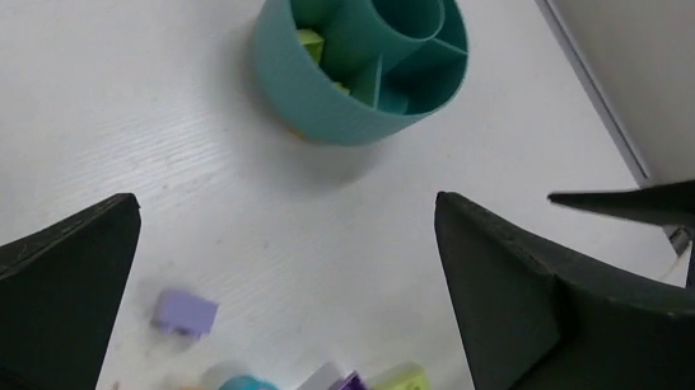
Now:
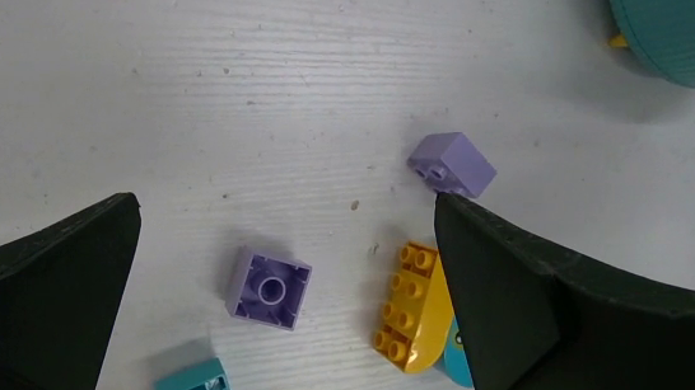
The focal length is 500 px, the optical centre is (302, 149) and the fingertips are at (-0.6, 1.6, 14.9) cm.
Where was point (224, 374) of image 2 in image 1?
out of view
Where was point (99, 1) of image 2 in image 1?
out of view
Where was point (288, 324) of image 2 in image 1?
out of view
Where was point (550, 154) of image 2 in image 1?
[282, 248]
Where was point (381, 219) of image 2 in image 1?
[146, 385]
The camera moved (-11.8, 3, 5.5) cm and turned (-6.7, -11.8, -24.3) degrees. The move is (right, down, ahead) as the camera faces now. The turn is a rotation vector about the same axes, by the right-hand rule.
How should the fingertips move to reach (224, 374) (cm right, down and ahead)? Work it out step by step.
In image 1: out of view, so can't triangulate
Depth ~ 22.5 cm
Right of the camera = (x - centre x) * depth / focal length = (224 - 302) * 22.5 / 500 = -3.5 cm
Down from the camera = (y - centre y) * depth / focal length = (374 - 149) * 22.5 / 500 = 10.1 cm
Offset = (right, down, depth) - fingertips = (-3.5, 10.1, 22.5) - (-0.6, 1.6, 14.9) = (-2.9, 8.5, 7.6) cm
If I closed now, would that point be between the fingertips? no
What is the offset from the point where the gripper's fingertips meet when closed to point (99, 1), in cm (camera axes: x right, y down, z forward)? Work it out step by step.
In image 1: out of view, so can't triangulate
Depth ~ 23.3 cm
Right of the camera = (x - centre x) * depth / focal length = (99 - 302) * 23.3 / 500 = -9.5 cm
Down from the camera = (y - centre y) * depth / focal length = (1 - 149) * 23.3 / 500 = -6.9 cm
Offset = (right, down, depth) - fingertips = (-9.5, -6.9, 23.3) - (-0.6, 1.6, 14.9) = (-8.9, -8.5, 8.4) cm
If I closed now, would that point be between the fingertips? no
